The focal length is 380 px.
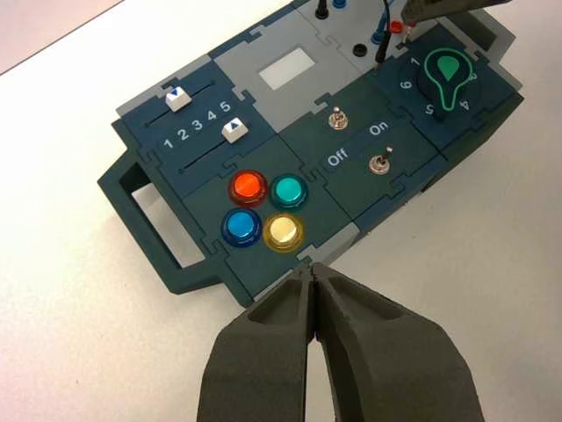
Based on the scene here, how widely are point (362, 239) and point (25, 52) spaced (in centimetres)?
45.2

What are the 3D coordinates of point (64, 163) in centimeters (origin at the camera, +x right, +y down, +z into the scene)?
(-23.7, -5.1, 41.8)

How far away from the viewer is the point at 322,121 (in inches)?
13.05

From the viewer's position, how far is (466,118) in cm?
32.9

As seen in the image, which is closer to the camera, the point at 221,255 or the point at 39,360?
the point at 221,255

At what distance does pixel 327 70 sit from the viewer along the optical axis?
0.348 m

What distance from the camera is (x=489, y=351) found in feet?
1.152

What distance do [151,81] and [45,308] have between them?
271 millimetres

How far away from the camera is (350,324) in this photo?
8.7cm

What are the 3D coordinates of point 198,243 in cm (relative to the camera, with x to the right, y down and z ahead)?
(-6.5, 2.6, 29.9)

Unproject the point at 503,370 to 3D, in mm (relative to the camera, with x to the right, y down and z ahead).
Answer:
(207, 148, 346)

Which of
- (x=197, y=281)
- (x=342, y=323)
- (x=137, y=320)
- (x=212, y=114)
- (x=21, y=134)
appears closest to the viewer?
(x=342, y=323)

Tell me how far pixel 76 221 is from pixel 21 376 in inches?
6.00

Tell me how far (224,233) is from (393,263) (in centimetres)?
18.0

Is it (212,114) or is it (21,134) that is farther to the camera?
(21,134)

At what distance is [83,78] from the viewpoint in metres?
0.451

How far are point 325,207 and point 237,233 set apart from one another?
0.241 ft

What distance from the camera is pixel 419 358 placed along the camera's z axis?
0.072 metres

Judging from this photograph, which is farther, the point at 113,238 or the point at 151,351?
the point at 113,238

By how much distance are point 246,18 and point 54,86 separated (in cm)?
24.3

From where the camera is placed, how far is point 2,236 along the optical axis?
0.394 meters

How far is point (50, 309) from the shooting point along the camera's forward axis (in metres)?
0.371

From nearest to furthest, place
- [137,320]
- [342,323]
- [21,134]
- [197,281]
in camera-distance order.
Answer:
1. [342,323]
2. [197,281]
3. [137,320]
4. [21,134]
